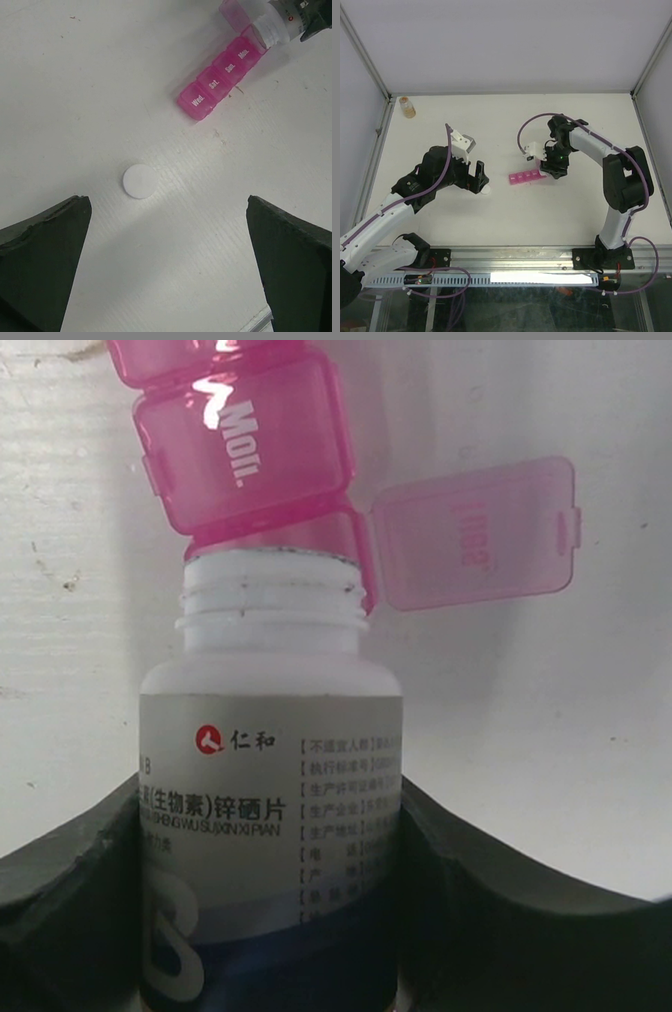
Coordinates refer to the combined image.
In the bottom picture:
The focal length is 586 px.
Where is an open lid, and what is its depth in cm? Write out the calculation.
Position in the image: (473, 537)
Endpoints: (373, 554), (581, 519)
Span in the image = √((581 − 373)² + (554 − 519)²) = 211 px
Real span ≈ 4.0 cm
Depth = focal length × real span / span in the image = 586 × 4.0 / 211 = 11.1 cm
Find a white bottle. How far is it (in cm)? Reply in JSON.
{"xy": [267, 820], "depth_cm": 9.1}
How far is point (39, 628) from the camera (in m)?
0.161
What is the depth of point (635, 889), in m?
0.213
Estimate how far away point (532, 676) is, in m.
0.166
